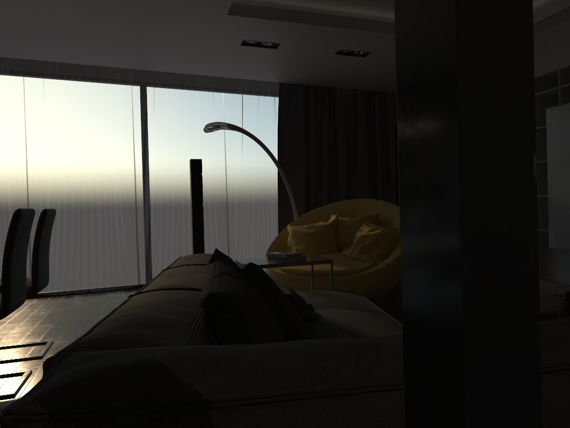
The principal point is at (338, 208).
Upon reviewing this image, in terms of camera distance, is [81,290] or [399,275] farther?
[81,290]

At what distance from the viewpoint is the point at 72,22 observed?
4.03m

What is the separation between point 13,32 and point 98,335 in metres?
4.31

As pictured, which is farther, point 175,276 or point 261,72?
point 261,72

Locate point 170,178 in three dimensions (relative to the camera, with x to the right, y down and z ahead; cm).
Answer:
(-206, -37, 600)

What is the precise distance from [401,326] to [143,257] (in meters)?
4.57

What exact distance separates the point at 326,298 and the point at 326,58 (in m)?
3.31

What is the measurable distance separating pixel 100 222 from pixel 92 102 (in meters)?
1.38

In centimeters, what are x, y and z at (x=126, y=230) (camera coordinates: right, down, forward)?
(-254, 25, 583)

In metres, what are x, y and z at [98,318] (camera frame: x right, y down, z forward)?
(-2.11, 0.96, 4.30)

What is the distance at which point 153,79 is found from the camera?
5.94 metres

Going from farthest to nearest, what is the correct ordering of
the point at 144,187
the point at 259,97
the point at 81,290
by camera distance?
the point at 259,97 > the point at 144,187 > the point at 81,290

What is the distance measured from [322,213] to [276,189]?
4.72 ft

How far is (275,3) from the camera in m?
4.22

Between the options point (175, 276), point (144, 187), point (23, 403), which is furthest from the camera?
point (144, 187)

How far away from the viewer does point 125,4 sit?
3.71 meters

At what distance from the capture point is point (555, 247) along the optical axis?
4.44 meters

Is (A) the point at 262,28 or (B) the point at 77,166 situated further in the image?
(B) the point at 77,166

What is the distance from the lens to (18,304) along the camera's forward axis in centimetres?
266

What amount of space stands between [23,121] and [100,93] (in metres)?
0.85

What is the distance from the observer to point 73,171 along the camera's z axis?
18.3ft

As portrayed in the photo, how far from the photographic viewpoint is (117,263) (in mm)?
5791

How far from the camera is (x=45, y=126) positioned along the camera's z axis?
539 centimetres
